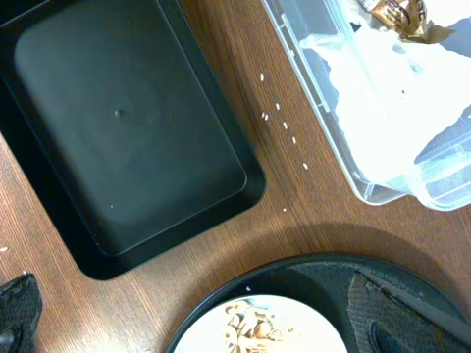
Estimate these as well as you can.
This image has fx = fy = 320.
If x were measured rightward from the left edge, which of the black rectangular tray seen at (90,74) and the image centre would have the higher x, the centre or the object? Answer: The centre.
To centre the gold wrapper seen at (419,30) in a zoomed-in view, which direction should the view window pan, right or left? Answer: Right.
